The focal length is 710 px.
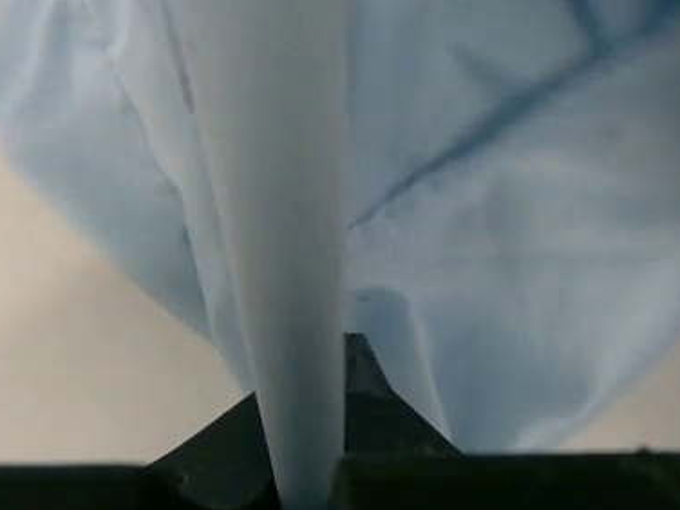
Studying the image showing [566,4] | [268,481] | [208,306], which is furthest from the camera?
[208,306]

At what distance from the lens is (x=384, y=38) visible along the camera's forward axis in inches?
7.22

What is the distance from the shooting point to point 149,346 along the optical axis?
0.241 meters

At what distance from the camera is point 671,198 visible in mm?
180

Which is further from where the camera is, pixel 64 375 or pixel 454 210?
pixel 64 375

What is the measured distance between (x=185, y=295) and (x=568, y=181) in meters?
0.123

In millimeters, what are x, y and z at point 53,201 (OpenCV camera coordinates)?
(-91, -17, 226)

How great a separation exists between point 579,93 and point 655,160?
0.085 ft

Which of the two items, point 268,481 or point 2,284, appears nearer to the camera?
point 268,481

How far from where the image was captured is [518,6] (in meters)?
0.176

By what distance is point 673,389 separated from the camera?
202 mm

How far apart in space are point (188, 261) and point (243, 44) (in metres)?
0.069

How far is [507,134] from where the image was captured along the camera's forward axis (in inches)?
7.37

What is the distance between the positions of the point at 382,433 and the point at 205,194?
0.140 m

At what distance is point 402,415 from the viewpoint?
95mm

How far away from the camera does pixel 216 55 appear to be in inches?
7.75

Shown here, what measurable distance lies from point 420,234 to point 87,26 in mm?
111

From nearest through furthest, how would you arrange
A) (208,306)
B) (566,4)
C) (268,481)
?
(268,481) → (566,4) → (208,306)

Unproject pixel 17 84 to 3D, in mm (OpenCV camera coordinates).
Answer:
(-95, -50, 211)

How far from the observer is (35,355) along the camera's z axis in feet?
0.836

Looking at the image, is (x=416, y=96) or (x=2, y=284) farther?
(x=2, y=284)

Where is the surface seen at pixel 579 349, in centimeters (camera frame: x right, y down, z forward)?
(6.7, 2.7, 19.5)
